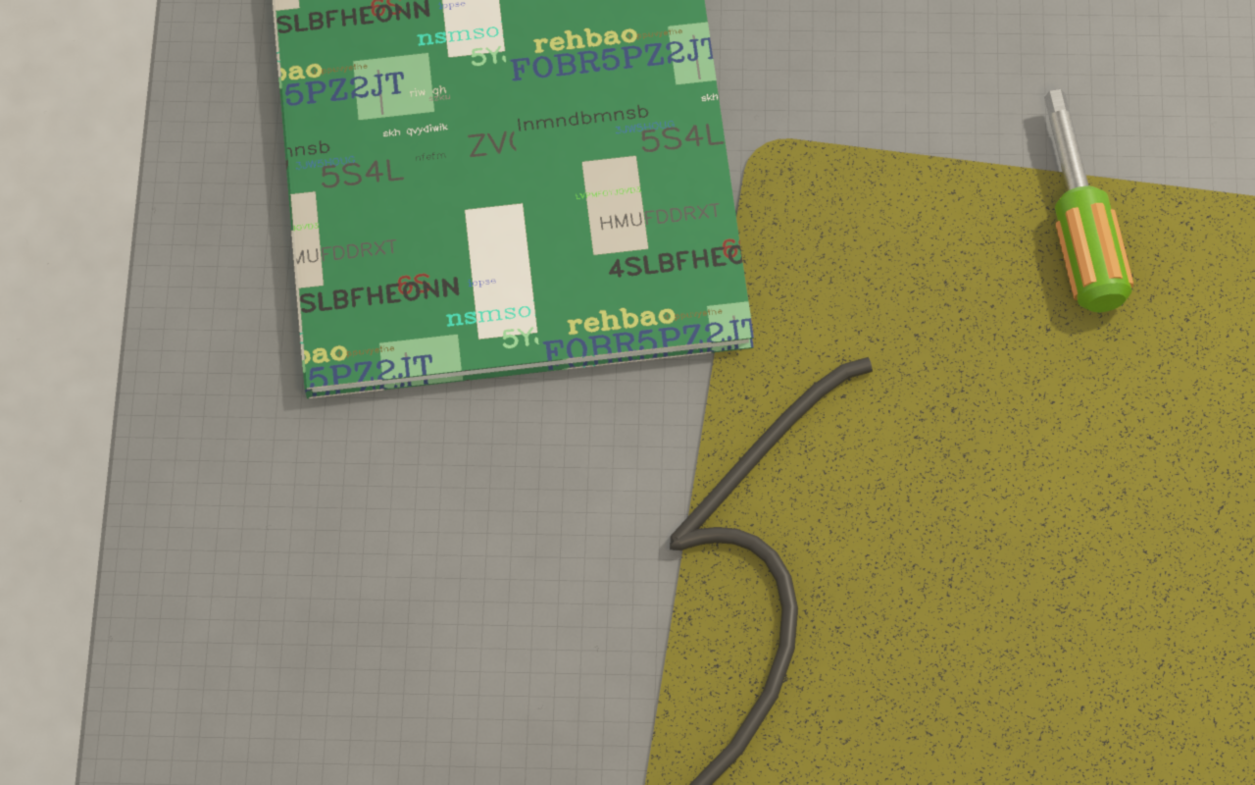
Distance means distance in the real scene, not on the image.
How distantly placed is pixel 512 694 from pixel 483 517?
7.1cm

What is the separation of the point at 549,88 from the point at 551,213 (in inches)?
2.19

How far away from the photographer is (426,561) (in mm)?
1299

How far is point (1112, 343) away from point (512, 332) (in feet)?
0.749

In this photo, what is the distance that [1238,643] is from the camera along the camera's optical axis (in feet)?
4.187

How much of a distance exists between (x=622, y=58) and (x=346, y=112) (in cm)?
11.0

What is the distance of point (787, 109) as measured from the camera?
1.379 m

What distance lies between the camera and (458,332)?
1328 millimetres

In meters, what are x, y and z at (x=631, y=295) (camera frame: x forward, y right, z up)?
(1.333, 0.002, 0.037)

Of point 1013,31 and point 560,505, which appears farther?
point 1013,31

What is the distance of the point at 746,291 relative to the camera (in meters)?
1.333

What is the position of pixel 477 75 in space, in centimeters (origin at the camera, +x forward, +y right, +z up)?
(137.7, -5.9, 12.5)

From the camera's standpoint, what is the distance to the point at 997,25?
1.394 m

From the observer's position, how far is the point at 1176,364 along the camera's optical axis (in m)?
1.325

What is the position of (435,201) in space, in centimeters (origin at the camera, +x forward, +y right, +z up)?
(135.3, -7.4, 7.4)

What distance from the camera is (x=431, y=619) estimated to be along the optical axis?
1289mm

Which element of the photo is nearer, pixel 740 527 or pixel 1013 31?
pixel 740 527

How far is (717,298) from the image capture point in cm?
133.2

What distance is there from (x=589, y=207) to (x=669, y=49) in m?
0.077

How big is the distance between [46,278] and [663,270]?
1.045 metres
